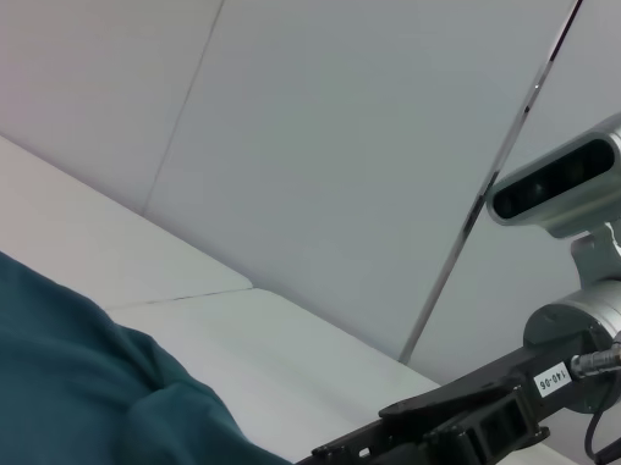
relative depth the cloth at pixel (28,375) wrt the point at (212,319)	-0.247 m
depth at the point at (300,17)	0.854 m
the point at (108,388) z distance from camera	0.460 m
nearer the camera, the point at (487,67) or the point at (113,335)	The point at (113,335)
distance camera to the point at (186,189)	0.920 m
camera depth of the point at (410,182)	0.813 m
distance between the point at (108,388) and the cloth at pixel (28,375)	0.047 m
